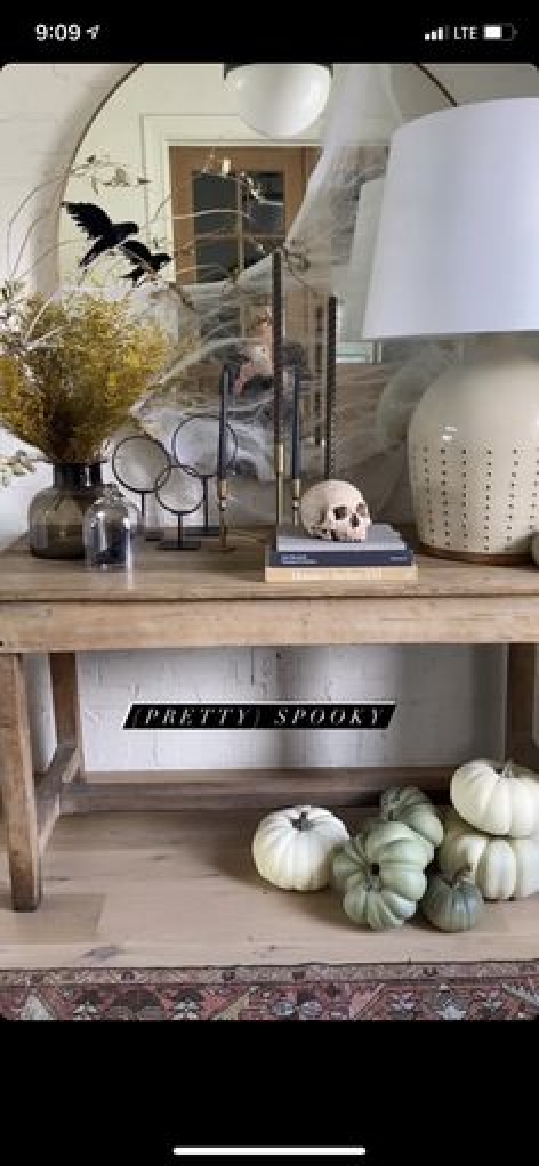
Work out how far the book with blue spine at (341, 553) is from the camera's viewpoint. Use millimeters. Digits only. 2573
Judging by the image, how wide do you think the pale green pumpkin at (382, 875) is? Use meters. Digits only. 0.224
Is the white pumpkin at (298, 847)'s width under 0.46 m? Yes
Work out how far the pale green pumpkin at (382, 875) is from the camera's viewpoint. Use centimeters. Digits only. 266.8
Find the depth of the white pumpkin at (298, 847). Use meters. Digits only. 2.819
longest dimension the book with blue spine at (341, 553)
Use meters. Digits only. 0.289
